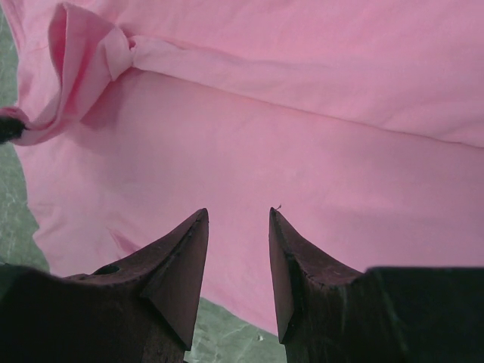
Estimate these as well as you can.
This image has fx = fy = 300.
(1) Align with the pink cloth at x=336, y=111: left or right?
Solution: Right
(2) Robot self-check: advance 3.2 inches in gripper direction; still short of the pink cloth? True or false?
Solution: True
